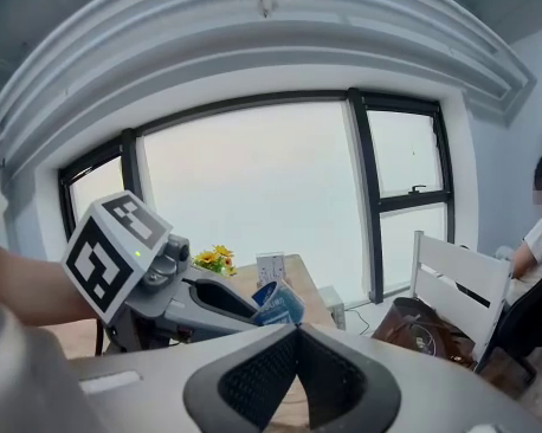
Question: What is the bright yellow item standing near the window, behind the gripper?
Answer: A bunch of flowers

Question: Distance of the tape at 273,302 from the lens (centimeters)?
Answer: Looks like 16.4cm.

Question: distance from camera to the surface at 352,193 (centimeters)?
Answer: Approximately 123.1cm.

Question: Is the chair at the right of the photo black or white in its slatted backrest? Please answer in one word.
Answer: White

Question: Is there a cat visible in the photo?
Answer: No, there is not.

